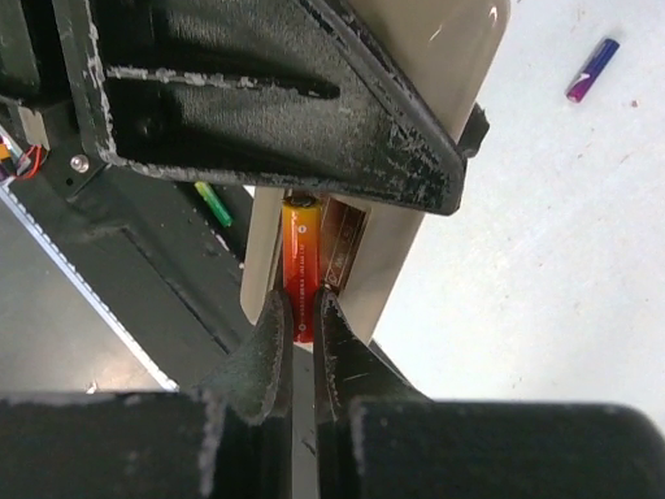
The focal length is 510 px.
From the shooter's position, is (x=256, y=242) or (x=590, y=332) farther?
(x=590, y=332)

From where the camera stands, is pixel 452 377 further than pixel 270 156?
Yes

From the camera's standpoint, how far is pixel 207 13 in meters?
0.10

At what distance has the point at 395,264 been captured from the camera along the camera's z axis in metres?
0.14

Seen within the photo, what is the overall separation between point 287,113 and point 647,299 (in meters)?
0.36

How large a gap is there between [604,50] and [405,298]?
217mm

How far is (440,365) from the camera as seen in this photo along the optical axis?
15.87 inches

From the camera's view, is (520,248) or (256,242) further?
(520,248)

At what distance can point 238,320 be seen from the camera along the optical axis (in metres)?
0.41

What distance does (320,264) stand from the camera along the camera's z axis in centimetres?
14.4

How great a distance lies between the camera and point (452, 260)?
15.21 inches

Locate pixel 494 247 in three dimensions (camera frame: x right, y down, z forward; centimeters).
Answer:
(11.9, -0.2, 38.0)

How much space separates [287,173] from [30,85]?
0.06 meters

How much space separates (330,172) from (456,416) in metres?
0.09

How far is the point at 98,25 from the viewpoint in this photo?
0.10 meters

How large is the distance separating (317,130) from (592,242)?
1.056 ft

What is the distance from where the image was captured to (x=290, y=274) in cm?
14.0

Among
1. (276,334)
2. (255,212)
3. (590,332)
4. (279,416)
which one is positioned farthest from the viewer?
(590,332)

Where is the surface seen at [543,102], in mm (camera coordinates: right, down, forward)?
(147, -103, 357)

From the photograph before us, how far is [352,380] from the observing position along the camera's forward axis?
83 millimetres

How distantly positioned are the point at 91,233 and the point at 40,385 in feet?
0.51

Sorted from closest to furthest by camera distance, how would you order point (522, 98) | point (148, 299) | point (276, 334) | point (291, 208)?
point (276, 334), point (291, 208), point (522, 98), point (148, 299)

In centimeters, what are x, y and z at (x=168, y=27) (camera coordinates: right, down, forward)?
(-3.7, -4.9, 11.0)
